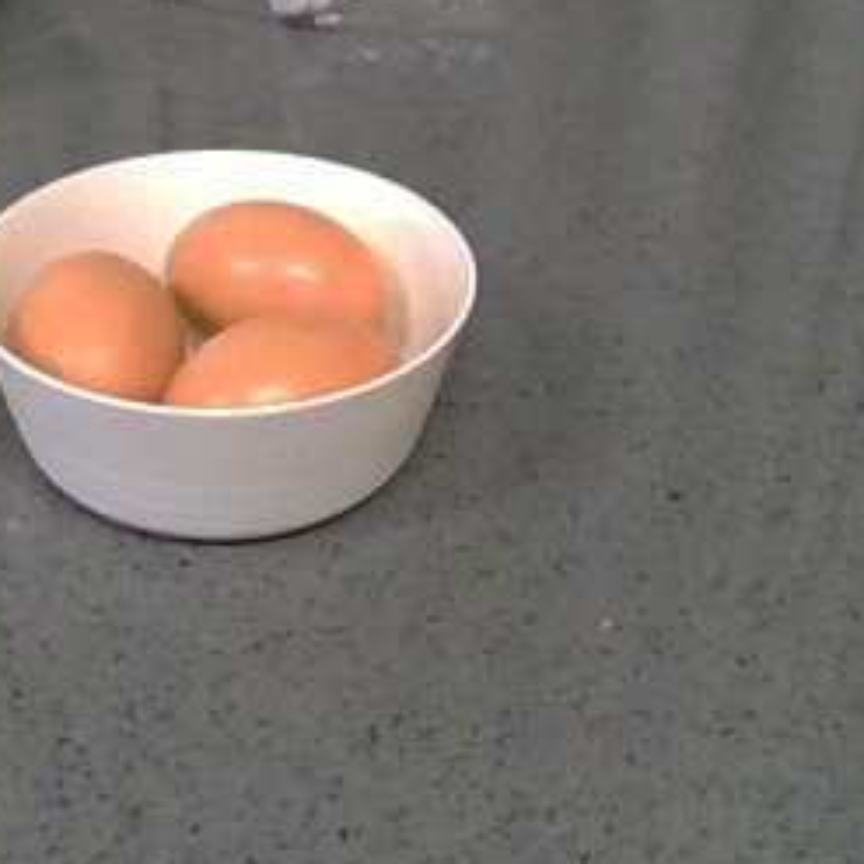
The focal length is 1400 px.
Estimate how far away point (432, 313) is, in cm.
33.4
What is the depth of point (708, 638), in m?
0.29
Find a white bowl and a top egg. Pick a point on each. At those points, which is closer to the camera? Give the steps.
White bowl: at (211, 473), depth ≈ 29.3 cm
Top egg: at (250, 260), depth ≈ 34.8 cm
Compare the depths: 29.3 < 34.8
Answer: white bowl
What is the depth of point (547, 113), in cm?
52.7
